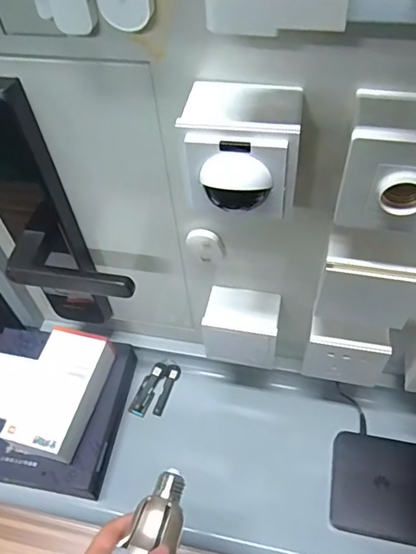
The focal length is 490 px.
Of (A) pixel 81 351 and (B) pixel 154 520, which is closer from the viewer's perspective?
(B) pixel 154 520

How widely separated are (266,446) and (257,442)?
1.5 cm

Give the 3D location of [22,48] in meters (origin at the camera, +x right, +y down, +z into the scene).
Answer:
(-0.149, -0.183, 0.386)

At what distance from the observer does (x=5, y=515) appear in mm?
717

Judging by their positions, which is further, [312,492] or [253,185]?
[312,492]

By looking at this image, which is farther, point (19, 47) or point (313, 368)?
point (313, 368)

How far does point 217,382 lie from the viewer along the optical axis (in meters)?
0.762

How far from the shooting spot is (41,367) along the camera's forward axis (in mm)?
638

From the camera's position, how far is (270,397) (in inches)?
30.69

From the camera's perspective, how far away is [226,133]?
1.093ft

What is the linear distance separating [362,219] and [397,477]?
385 mm

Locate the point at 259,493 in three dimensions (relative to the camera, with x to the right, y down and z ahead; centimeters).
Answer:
(8.2, 34.4, 77.8)

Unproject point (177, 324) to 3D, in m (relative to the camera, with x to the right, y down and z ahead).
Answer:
(-0.046, 0.072, 0.743)

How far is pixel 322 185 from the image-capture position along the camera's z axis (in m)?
0.430

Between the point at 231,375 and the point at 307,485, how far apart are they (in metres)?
0.212

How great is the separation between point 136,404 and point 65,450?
0.125 metres

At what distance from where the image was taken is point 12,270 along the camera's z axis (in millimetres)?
504

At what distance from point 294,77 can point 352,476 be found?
1.598 feet

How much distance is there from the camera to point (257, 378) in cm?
71.4

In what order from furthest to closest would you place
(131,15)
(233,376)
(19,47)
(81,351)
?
(233,376) → (81,351) → (19,47) → (131,15)

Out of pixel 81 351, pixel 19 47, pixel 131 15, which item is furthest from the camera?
pixel 81 351

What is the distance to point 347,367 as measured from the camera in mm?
568

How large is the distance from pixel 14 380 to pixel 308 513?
0.475 meters
